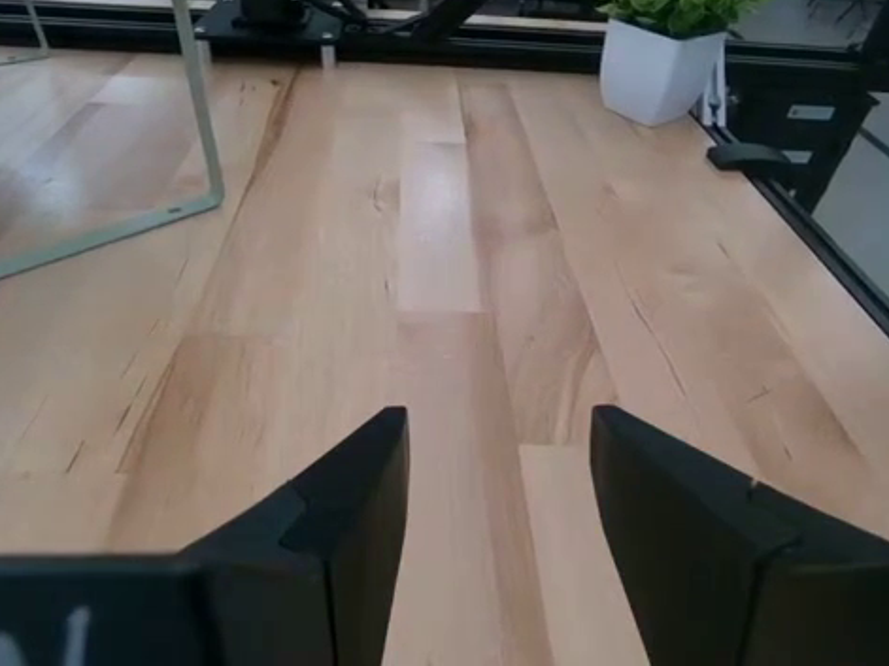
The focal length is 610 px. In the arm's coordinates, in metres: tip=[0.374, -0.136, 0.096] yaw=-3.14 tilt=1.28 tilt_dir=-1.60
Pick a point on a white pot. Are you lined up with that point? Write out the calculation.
White pot: at (655, 72)
Going straight down, the gripper lands: below the picture
Offset right in the picture ~ 0.146 m
Offset up in the picture ~ 0.399 m
Picture right, in the arm's axes = (cos(yaw), sin(yaw)) = (cos(-3.14), sin(-3.14)) = (-1.000, -0.002)
Picture up, in the arm's axes = (-sin(yaw), cos(yaw)) = (0.002, -1.000)
Move = offset right * picture right + offset up * picture up = 0.146 * (-1.000, -0.002) + 0.399 * (0.002, -1.000) = (-0.145, -0.399) m
Target = tip + move = (0.374, -0.136) + (-0.145, -0.399) = (0.229, -0.535) m
Distance to move = sqrt((-0.145)**2 + (-0.399)**2) = 0.425 m
Lined up (within 0.02 m)? 0.425 >= 0.02, so no
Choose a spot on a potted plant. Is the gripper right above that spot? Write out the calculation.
Potted plant: at (667, 25)
Going straight down, the gripper lands: below the picture
Offset right in the picture ~ 0.145 m
Offset up in the picture ~ 0.399 m
Picture right, in the arm's axes = (cos(yaw), sin(yaw)) = (cos(-3.14), sin(-3.14)) = (-1.000, -0.002)
Picture up, in the arm's axes = (-sin(yaw), cos(yaw)) = (0.002, -1.000)
Move = offset right * picture right + offset up * picture up = 0.145 * (-1.000, -0.002) + 0.399 * (0.002, -1.000) = (-0.144, -0.399) m
Target = tip + move = (0.374, -0.136) + (-0.144, -0.399) = (0.230, -0.535) m
Distance to move = sqrt((-0.144)**2 + (-0.399)**2) = 0.424 m
Lined up (within 0.02 m)? 0.424 >= 0.02, so no
